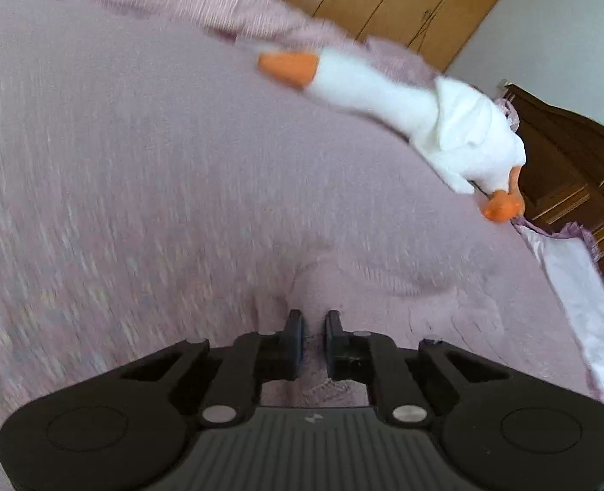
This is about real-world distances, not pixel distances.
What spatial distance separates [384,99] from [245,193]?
1.808 feet

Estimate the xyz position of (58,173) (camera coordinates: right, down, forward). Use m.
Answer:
(-0.192, -0.056, 0.197)

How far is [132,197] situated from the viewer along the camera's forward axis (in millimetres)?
219

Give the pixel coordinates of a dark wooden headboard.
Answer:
(595, 179)

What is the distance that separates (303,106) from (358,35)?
2.330 m

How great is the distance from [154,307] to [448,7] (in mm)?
3132

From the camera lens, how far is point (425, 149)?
782 mm

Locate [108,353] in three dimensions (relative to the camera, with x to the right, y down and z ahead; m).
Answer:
(-0.100, 0.055, 0.139)

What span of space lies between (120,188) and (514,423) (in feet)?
0.864

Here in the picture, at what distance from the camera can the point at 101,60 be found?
343 millimetres

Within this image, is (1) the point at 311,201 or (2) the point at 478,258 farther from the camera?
(2) the point at 478,258

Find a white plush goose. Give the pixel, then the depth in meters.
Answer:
(424, 110), 0.723 meters

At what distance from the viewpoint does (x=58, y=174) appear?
196 millimetres

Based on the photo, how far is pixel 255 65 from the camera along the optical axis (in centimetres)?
63.3

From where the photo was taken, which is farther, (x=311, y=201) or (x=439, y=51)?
(x=439, y=51)

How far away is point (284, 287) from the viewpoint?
23.7 cm

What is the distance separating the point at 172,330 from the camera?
0.561ft

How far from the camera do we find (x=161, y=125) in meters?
0.308
